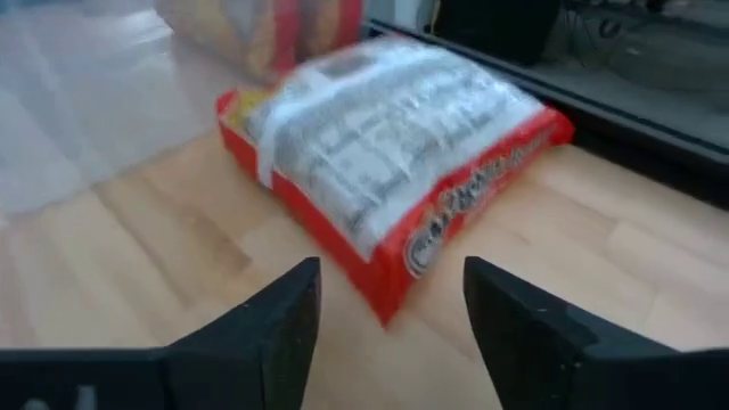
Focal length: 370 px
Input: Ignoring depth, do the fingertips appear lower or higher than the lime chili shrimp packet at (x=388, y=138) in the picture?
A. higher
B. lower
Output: B.
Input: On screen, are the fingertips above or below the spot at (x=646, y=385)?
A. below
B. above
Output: B.
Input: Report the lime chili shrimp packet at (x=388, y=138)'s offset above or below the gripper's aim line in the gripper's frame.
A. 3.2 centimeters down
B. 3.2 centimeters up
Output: B.
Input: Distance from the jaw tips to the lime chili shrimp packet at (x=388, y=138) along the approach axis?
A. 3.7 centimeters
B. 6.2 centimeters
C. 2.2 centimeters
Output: A.
